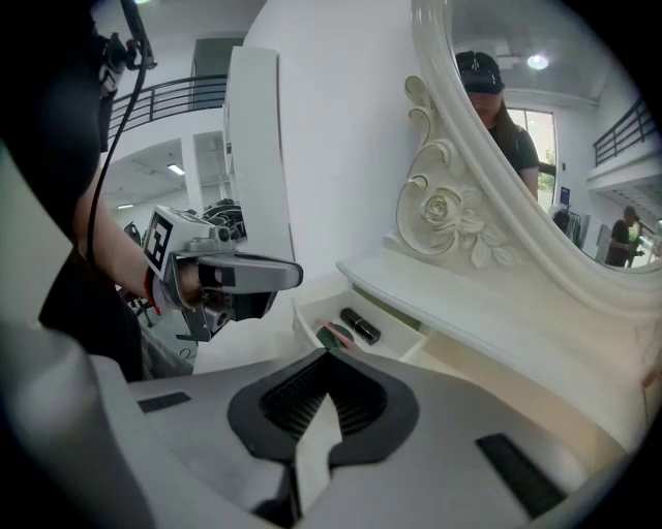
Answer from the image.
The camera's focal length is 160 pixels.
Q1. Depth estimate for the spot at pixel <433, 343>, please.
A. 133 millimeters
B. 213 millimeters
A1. B

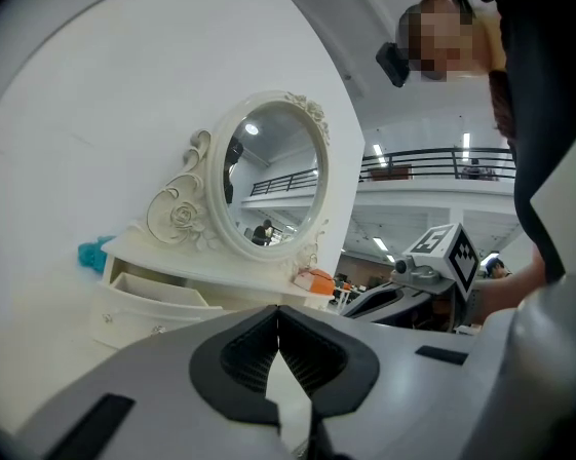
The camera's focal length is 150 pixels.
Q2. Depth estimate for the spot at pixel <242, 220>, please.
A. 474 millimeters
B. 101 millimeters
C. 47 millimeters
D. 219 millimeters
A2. A

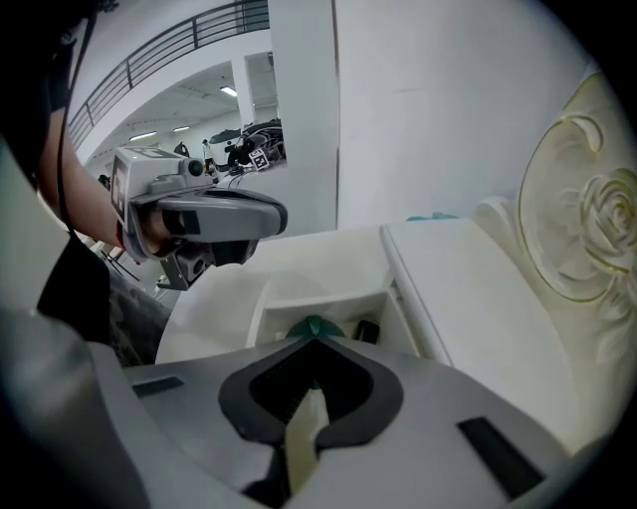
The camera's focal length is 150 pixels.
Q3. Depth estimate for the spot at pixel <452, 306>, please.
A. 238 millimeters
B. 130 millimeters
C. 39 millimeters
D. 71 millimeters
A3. D

